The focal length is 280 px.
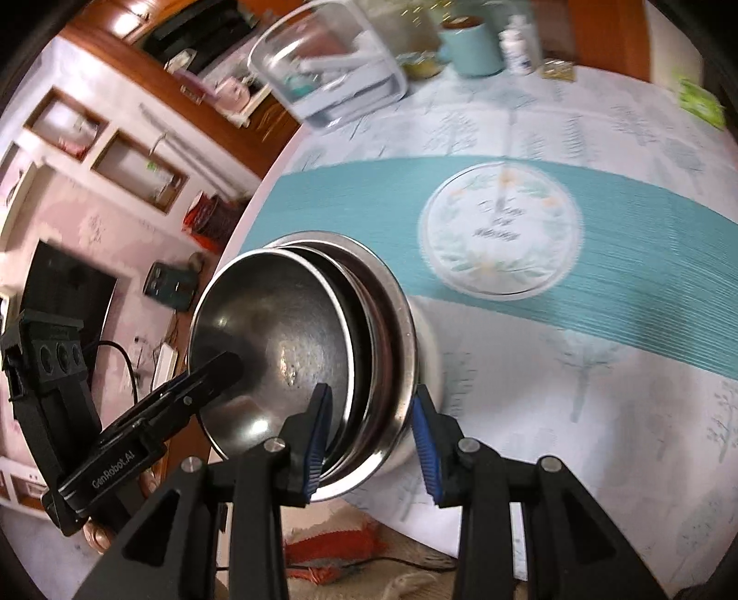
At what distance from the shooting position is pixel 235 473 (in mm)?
65

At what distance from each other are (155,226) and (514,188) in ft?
5.70

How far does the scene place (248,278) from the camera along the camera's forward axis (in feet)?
0.46

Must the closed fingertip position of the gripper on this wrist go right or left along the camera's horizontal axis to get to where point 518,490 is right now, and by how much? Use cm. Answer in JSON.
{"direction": "right", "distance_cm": 4.1}

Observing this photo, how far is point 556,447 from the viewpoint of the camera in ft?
0.65

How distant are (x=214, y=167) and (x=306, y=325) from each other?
5.351 ft

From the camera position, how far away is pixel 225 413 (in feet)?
0.49

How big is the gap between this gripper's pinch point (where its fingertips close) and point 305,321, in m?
0.05

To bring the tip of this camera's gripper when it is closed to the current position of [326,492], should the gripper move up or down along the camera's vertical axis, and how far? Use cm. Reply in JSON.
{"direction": "down", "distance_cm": 5.2}

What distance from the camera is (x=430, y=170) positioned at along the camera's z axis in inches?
14.47

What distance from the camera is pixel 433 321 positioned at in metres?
0.30

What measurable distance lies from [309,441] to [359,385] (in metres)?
0.03

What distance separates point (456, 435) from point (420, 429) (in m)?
0.02

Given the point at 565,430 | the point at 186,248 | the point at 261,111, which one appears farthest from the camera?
the point at 186,248

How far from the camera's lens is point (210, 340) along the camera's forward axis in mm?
149

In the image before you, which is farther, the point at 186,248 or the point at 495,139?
the point at 186,248

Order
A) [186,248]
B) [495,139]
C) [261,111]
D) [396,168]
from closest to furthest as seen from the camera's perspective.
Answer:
1. [495,139]
2. [396,168]
3. [261,111]
4. [186,248]

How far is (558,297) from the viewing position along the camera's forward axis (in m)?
0.24

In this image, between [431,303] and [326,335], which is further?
[431,303]

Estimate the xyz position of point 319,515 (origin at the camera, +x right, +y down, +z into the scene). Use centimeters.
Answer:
(-6.2, 24.5, 28.4)

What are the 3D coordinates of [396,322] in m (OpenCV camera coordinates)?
(0.012, 0.002, 0.121)

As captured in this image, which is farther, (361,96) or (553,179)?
(361,96)

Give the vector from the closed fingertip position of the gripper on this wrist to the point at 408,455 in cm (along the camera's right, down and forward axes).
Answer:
(3.8, 10.5, 13.5)

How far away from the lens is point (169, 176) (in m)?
1.19

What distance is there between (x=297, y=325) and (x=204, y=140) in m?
1.47

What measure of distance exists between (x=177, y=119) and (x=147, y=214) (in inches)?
23.21

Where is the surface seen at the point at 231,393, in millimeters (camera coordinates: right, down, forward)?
(-85, 46, 154)
